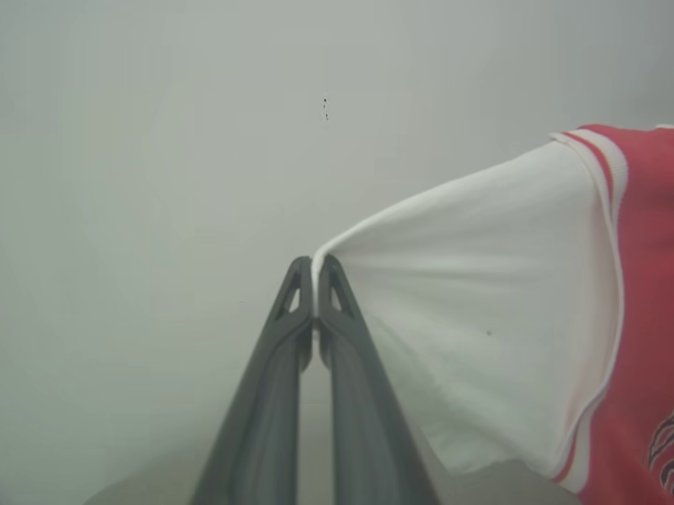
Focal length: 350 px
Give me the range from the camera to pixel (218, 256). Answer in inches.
~24.2 in.
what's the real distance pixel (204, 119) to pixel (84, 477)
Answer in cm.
~75.5 cm.
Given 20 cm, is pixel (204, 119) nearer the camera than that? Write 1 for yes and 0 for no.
0
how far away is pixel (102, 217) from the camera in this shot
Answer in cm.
~57.6 cm.
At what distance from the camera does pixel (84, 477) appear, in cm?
~67.8 cm.
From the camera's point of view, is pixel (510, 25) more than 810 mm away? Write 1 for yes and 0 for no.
0
